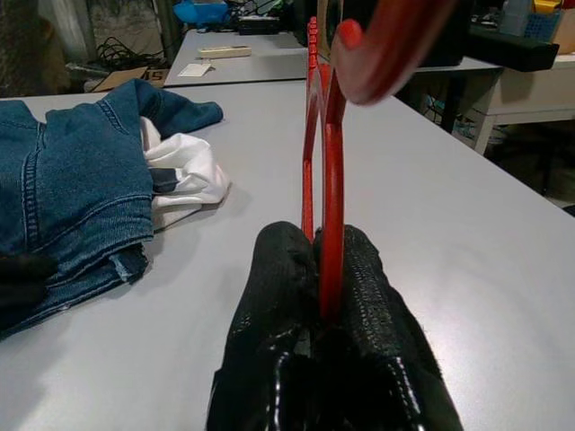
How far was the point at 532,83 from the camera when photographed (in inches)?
32.35

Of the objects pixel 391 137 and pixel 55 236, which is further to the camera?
pixel 391 137

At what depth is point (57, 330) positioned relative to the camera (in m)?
0.212

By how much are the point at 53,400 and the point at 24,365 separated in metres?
0.032

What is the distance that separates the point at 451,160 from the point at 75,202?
0.371 meters

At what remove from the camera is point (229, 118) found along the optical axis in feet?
1.718

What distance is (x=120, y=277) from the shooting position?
237 mm

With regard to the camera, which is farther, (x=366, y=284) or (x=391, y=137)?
(x=391, y=137)

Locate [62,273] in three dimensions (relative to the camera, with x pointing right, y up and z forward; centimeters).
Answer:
(-14.6, -3.8, 23.3)

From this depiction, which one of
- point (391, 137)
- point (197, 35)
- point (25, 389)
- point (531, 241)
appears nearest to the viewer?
point (25, 389)

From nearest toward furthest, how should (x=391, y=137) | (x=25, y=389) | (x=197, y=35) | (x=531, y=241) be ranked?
(x=25, y=389), (x=531, y=241), (x=391, y=137), (x=197, y=35)

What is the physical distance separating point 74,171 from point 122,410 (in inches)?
6.67

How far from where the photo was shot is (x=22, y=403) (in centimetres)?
17.6

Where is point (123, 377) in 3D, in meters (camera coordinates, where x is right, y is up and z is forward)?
(-0.084, -0.085, 0.186)

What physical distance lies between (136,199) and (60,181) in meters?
0.052

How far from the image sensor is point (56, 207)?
0.787ft

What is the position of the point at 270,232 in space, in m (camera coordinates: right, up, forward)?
(-0.004, -0.004, 0.082)

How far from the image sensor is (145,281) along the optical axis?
0.248 m

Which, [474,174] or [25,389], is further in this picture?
[474,174]

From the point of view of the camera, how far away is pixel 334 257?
0.064 m

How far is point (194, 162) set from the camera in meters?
0.316

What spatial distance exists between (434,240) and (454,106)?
0.715 m

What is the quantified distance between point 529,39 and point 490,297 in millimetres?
799
